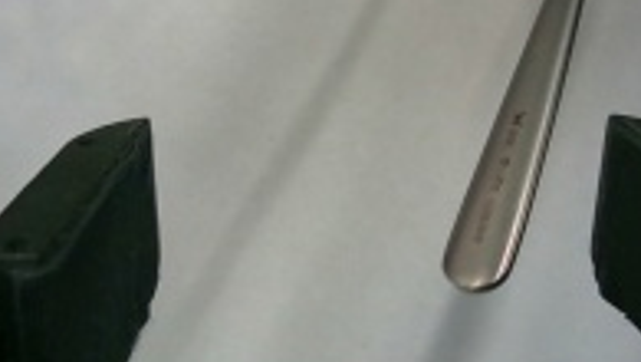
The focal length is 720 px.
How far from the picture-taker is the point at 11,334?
0.224 feet

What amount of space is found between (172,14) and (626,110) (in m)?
0.153

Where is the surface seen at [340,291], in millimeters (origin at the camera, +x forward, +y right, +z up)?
(208, 6, -31)

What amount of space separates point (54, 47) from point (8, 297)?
16.5cm

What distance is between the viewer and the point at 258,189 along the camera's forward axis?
0.212m

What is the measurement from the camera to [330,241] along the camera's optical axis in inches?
8.31

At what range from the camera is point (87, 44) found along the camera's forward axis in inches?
8.52

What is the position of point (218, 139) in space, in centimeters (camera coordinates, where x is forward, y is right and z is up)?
(21.4, -3.0, 1.3)

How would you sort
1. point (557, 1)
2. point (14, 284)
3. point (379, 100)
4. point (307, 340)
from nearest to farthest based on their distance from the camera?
point (14, 284) < point (557, 1) < point (307, 340) < point (379, 100)

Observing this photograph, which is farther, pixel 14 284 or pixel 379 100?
pixel 379 100

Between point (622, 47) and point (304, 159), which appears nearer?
point (304, 159)

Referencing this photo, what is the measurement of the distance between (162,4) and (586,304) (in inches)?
6.29

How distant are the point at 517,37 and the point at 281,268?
0.367ft

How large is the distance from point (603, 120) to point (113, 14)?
162mm

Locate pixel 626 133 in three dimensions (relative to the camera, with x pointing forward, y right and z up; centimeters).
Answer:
(9.5, 4.1, 0.6)

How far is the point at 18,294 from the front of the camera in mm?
67

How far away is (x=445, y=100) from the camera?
0.228 metres

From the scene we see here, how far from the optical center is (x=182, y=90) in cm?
21.7

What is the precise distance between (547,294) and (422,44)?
0.087 metres

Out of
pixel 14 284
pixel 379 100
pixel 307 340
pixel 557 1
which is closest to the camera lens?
pixel 14 284

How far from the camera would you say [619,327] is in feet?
0.711

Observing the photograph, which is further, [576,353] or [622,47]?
[622,47]

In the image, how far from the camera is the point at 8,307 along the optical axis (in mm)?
67
